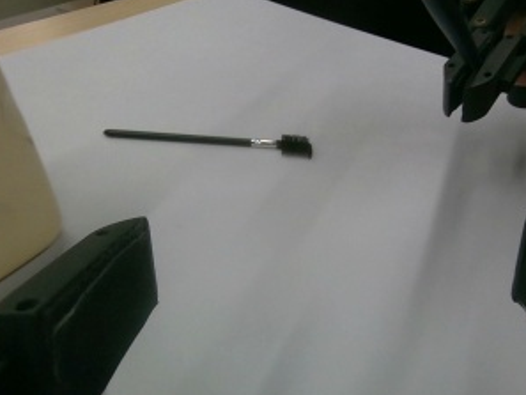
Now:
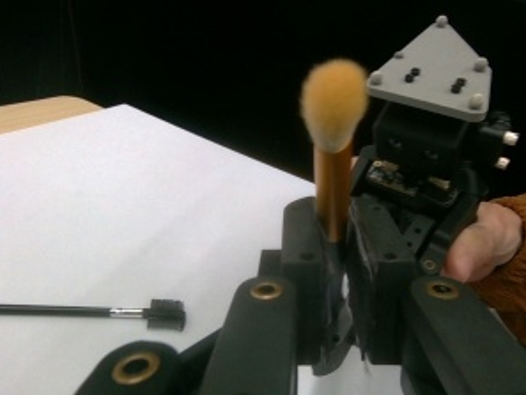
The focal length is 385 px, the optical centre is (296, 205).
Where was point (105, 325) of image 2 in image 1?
[248, 151]
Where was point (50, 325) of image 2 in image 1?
[206, 149]
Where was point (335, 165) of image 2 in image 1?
moved
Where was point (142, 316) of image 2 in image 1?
[277, 146]
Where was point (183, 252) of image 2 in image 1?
[300, 102]
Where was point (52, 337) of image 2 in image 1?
[210, 157]
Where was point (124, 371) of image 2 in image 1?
on the gripper
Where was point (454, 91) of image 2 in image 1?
out of view
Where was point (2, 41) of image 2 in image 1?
out of view
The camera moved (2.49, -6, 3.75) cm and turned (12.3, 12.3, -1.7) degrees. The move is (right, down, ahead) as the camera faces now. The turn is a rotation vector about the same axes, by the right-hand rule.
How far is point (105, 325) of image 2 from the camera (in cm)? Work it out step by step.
In image 1: (248, 151)
Lens distortion: small
Corrected for the turn = (248, 151) rotated by (-12.3, -12.3, 1.7) degrees = (161, 231)
Shift in y = 231 - 325 = -94 px
Pixels from centre = 231 - 205 = 26 px
Depth = (focal length · move down - pixels from centre · move ahead) / shift = (385 · (-6) - 26 · 3.75) / (-94) = (-2310 - 97.5) / (-94) = -2407.5 / (-94) = 25.6 cm
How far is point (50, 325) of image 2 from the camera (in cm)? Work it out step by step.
In image 1: (206, 149)
Lens distortion: small
Corrected for the turn = (206, 149) rotated by (-12.3, -12.3, 1.7) degrees = (114, 227)
Shift in y = 227 - 325 = -98 px
Pixels from centre = 227 - 205 = 22 px
Depth = (focal length · move down - pixels from centre · move ahead) / shift = (385 · (-6) - 22 · 3.75) / (-98) = (-2310 - 82.5) / (-98) = -2392.5 / (-98) = 24.4 cm
